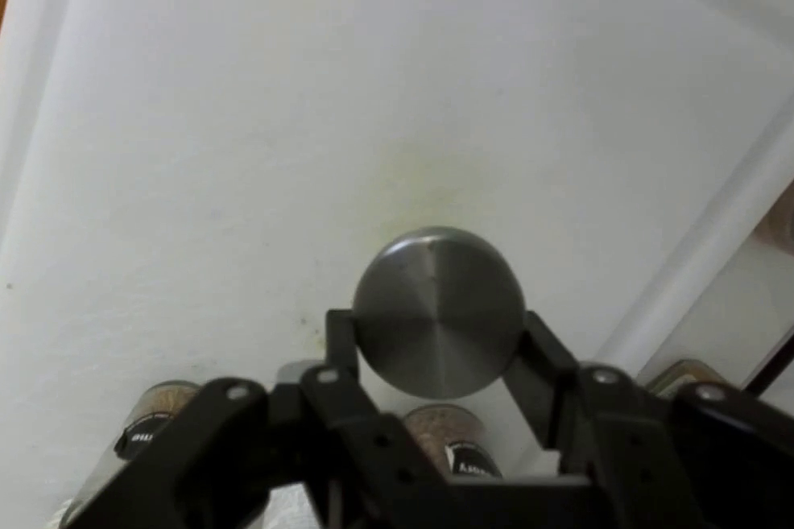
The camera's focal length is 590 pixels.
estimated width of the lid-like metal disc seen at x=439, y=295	4.4 cm
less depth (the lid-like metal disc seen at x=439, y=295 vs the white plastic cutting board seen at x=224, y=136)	The lid-like metal disc
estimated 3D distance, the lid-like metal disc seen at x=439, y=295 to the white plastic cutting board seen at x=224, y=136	11.8 cm
